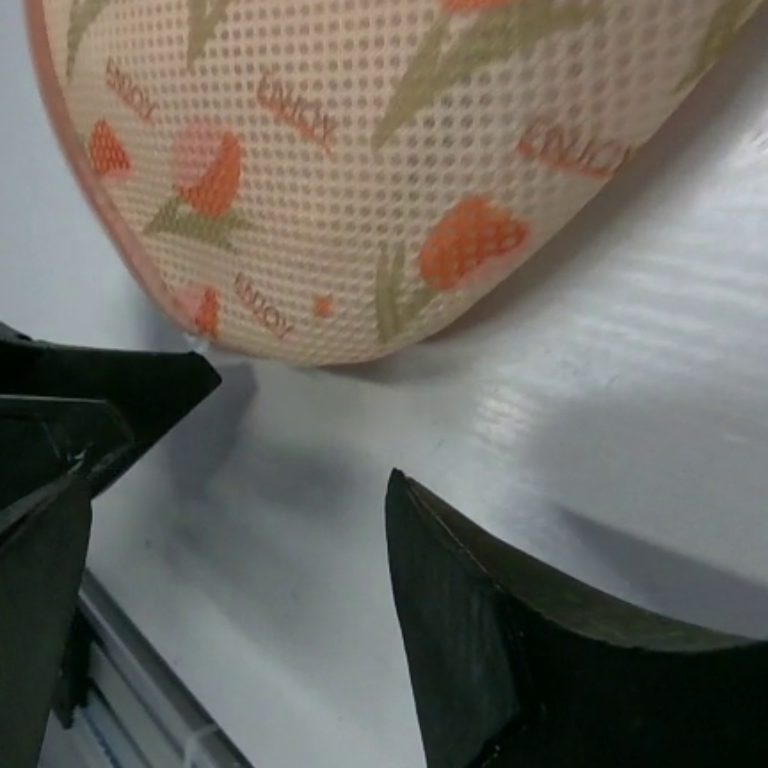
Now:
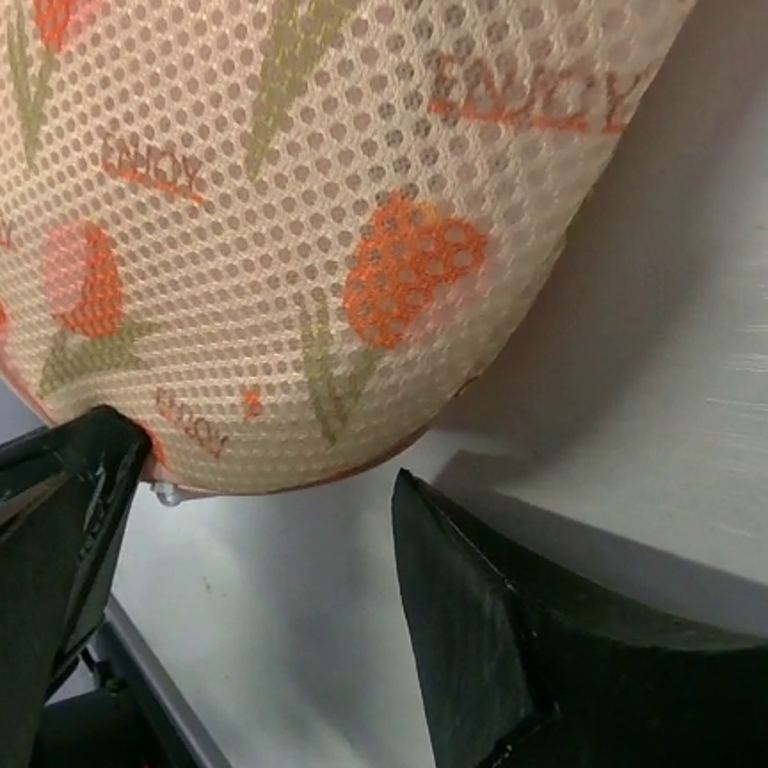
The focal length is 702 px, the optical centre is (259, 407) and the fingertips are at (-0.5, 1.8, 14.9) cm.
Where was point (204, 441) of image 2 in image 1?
[271, 324]
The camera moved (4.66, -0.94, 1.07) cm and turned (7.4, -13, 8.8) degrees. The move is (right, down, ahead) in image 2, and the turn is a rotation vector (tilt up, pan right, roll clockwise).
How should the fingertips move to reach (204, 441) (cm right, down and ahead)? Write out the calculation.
Same point in image 1: (271, 324)
Lens distortion: small
Corrected for the turn = (271, 324) rotated by (-7.4, 13, -8.8) degrees = (426, 401)
Parallax in x = 426 − 204 = 222 px
Pixels from centre = 426 − 259 = 167 px
Depth = (focal length × move right − pixels from centre × move ahead) ÷ parallax = (702 × 4.66 − 167 × 1.07) ÷ 222 = (3271.32 − 178.69) ÷ 222 = 3092.63 ÷ 222 = 13.9 cm
Right of the camera = (x − centre x) × depth ÷ focal length = (204 − 259) × 13.9 ÷ 702 = -1.1 cm
Down from the camera = (y − centre y) × depth ÷ focal length = (441 − 407) × 13.9 ÷ 702 = 0.7 cm
Offset = (right, down, depth) − fingertips = (-1.1, 0.7, 13.9) − (-0.5, 1.8, 14.9) = (-0.6, -1.1, -1.0) cm
If I closed now, would that point be between the fingertips? maybe
